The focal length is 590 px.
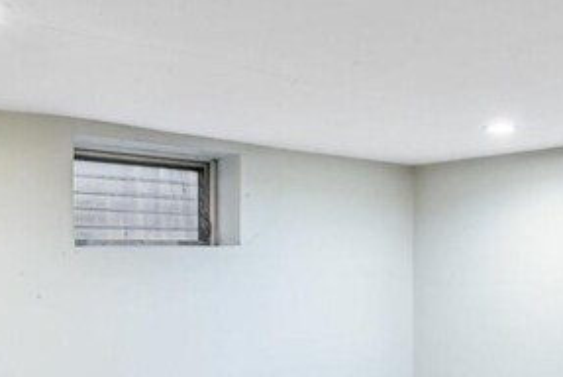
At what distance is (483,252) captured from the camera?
145 inches

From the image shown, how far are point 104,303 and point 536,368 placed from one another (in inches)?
96.3

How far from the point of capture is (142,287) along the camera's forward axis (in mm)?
3145

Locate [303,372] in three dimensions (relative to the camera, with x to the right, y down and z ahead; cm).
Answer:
(14, 115, 362)

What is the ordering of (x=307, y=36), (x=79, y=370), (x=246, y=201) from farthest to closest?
(x=246, y=201)
(x=79, y=370)
(x=307, y=36)

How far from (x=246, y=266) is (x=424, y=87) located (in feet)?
5.64

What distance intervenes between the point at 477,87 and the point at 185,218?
2050 mm

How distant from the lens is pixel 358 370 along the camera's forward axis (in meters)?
3.87

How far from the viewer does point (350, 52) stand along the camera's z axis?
1.84 metres

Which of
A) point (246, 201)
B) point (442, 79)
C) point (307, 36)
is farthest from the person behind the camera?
point (246, 201)

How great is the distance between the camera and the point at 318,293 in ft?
12.3

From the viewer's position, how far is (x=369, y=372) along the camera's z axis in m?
3.92

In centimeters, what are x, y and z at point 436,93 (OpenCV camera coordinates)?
(59, -36, 223)

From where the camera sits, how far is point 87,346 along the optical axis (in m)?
2.97

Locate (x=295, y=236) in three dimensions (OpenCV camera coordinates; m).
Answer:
(0.10, 0.31, 3.69)

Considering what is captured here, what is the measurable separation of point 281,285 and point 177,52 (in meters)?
1.96

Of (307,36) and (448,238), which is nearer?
(307,36)

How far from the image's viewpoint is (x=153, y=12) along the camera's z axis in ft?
5.38

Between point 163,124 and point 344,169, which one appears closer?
point 163,124

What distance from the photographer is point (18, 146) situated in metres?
2.92

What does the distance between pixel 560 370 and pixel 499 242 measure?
0.87 m

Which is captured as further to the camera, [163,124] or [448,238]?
[448,238]

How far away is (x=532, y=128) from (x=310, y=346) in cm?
188
